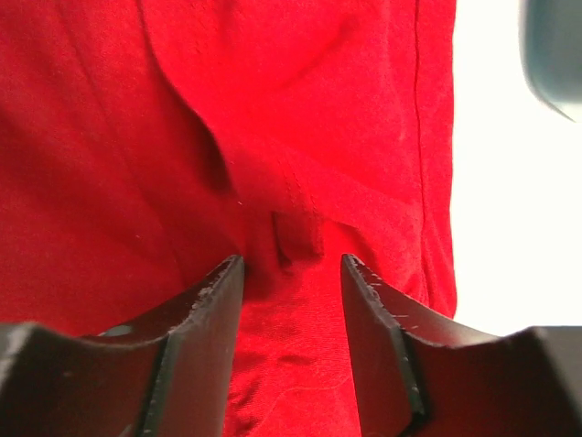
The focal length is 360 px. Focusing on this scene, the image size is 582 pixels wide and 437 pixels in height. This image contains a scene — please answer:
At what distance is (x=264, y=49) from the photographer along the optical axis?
136 mm

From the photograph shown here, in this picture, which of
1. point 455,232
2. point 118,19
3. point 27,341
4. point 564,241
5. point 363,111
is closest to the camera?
point 27,341

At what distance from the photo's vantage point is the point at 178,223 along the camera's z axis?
0.127 m

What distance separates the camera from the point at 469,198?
0.884ft

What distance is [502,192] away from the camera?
1.002 ft

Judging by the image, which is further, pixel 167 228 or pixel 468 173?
pixel 468 173

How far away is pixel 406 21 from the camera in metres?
0.190

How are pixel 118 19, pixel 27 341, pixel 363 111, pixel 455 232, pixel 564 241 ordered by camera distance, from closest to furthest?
pixel 27 341 → pixel 118 19 → pixel 363 111 → pixel 455 232 → pixel 564 241

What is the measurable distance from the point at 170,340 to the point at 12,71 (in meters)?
0.084

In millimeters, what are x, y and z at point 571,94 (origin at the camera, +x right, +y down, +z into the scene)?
(240, -105, 301)

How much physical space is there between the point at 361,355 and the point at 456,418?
57mm

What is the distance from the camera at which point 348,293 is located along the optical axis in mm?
131

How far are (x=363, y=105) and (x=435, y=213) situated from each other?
9.4 centimetres

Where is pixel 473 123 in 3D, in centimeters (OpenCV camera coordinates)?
(13.5, -7.0, 26.2)

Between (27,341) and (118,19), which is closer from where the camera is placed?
(27,341)

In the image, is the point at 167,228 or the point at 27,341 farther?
the point at 167,228

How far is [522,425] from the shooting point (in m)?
0.037

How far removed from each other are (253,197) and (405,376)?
86mm

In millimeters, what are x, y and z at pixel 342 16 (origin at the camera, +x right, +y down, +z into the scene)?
(22, -87, 155)

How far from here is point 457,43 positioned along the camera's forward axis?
23.7 centimetres

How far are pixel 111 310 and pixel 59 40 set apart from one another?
8.1cm

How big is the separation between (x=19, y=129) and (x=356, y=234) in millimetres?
125

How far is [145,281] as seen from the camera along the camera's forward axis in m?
0.122
